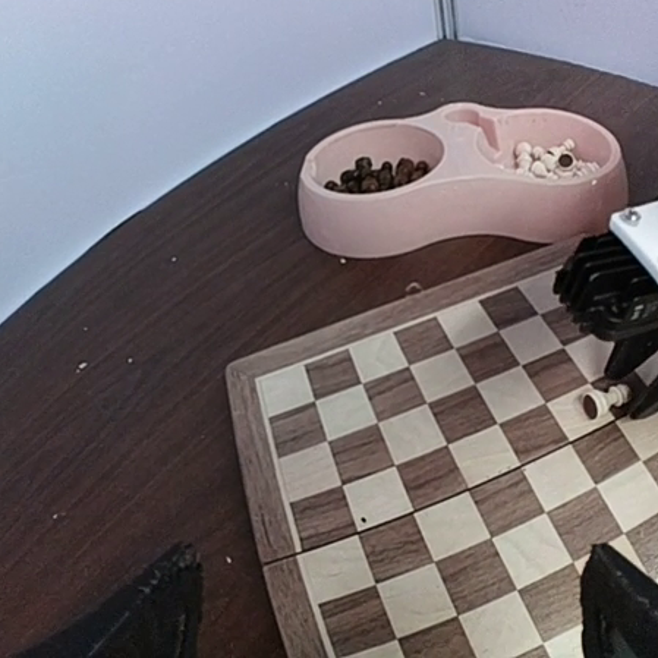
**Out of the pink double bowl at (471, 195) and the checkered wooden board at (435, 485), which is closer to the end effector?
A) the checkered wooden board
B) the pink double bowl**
A)

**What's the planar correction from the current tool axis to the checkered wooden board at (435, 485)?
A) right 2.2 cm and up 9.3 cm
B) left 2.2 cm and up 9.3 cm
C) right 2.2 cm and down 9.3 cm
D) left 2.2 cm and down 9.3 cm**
C)

